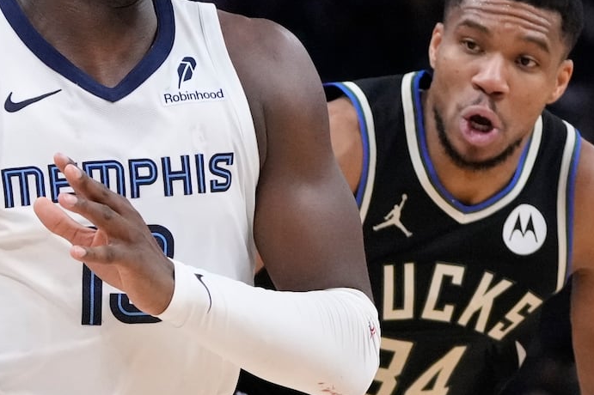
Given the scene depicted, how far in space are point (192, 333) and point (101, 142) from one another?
0.47 metres

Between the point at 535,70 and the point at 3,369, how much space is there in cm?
180

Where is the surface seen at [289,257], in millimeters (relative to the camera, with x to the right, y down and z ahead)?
(-16, 121, 3821)

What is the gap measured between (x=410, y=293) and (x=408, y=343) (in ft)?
0.44

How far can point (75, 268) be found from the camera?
12.0ft

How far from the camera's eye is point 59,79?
12.3ft

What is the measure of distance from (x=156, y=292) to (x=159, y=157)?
0.46 m

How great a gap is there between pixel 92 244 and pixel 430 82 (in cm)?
197

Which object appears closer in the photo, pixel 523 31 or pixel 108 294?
pixel 108 294

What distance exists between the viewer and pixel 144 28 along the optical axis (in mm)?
3933

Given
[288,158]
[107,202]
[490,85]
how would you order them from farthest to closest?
[490,85] → [288,158] → [107,202]

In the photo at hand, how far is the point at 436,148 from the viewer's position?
492cm

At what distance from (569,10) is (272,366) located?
1733 millimetres

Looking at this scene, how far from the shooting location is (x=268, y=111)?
391 centimetres

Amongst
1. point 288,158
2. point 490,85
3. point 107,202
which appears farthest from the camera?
point 490,85

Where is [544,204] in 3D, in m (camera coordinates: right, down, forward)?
(0.65, 0.02, 4.96)

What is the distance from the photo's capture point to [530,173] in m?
4.96

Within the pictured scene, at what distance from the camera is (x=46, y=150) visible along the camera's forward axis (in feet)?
12.0

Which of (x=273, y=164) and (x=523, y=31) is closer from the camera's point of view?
(x=273, y=164)

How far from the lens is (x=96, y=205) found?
10.7ft

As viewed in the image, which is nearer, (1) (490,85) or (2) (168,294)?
(2) (168,294)

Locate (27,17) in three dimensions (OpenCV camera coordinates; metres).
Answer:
(-0.56, -0.37, 3.86)

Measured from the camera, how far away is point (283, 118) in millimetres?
3897
